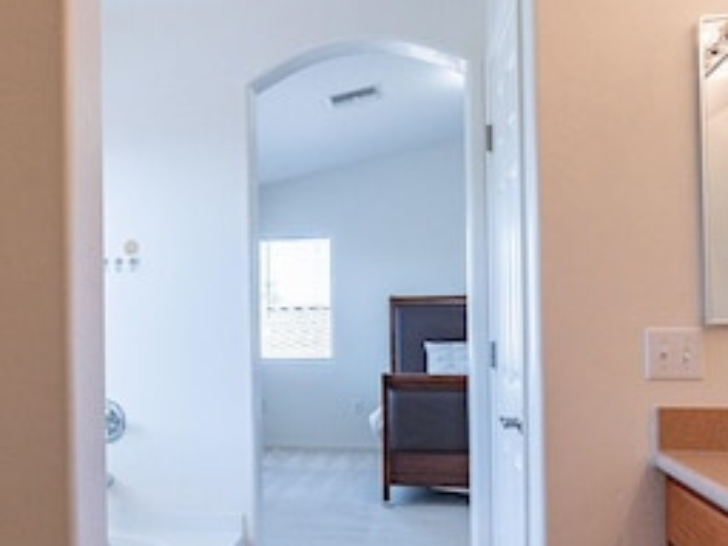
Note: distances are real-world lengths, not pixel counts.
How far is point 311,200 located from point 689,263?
588cm

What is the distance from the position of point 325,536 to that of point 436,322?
315 centimetres

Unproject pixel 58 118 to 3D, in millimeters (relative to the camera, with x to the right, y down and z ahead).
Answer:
(-524, -262, 1144)

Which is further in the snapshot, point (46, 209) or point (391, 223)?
point (391, 223)

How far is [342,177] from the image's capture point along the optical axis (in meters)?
7.46

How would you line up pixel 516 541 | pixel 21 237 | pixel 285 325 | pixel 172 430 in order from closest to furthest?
1. pixel 21 237
2. pixel 516 541
3. pixel 172 430
4. pixel 285 325

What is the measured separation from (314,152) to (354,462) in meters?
2.85

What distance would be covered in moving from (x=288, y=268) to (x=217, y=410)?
4.79 meters

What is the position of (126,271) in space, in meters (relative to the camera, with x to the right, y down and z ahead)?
(-0.98, 0.00, 2.75)

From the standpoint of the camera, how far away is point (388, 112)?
595cm

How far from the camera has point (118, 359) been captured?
107 inches

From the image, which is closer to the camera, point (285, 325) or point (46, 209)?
point (46, 209)

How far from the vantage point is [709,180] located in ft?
5.87

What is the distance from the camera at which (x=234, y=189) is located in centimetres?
276

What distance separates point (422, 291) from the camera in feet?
24.0

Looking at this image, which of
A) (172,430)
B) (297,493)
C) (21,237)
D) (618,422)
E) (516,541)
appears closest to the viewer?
(21,237)

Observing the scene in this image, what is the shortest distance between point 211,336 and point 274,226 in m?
4.84

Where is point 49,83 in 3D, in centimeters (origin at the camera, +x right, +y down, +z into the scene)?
(-54, -32, 115)

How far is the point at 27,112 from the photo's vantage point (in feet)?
3.75

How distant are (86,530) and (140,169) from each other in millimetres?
1910

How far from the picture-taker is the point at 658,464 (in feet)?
5.62

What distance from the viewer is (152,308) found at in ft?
8.99

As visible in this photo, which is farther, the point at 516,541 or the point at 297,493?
the point at 297,493
